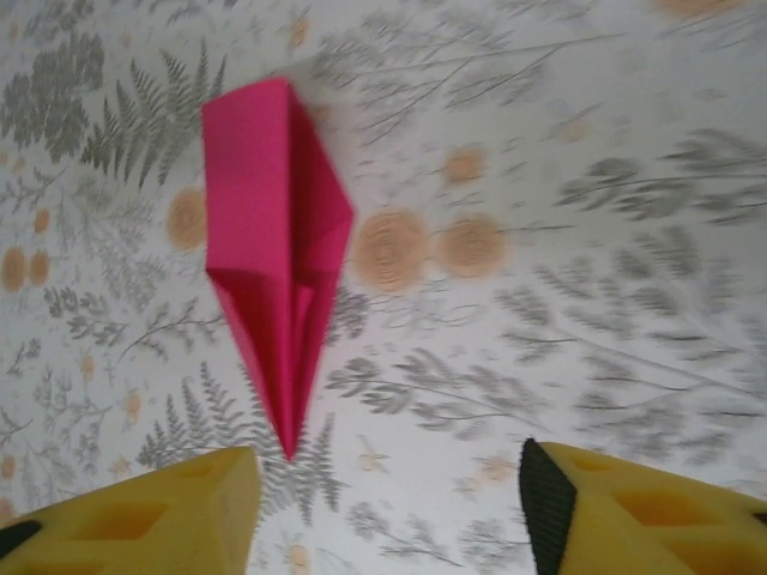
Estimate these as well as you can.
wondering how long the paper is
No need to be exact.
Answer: I'd put the paper at 7 in.
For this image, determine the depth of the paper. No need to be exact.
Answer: 9 in or so.
